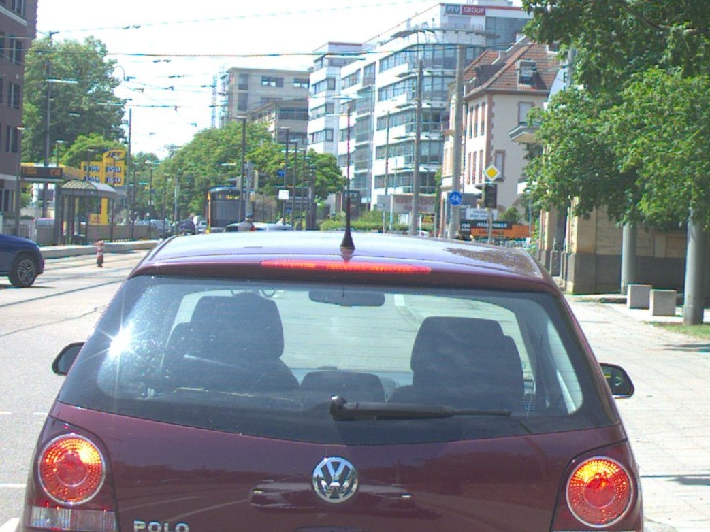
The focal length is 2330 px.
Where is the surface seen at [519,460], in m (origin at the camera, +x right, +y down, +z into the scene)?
(0.39, 0.45, 5.45)

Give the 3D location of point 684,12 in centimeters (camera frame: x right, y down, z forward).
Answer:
(426, -326, 3001)

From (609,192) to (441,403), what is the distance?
47866 mm

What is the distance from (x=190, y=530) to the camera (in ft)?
17.7

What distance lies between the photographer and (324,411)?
5.79m

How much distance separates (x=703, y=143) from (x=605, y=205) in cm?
1445

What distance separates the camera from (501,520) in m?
5.40

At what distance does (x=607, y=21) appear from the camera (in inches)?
1237

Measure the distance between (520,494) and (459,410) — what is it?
1.30 ft

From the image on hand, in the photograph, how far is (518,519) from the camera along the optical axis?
539 cm

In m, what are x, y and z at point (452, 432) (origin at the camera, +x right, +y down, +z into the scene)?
(0.23, 0.39, 5.44)

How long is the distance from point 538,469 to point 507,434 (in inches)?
5.1

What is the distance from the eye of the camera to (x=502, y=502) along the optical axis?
17.7ft

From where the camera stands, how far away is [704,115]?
3991 cm

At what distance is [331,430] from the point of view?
543cm

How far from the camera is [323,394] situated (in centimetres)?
576
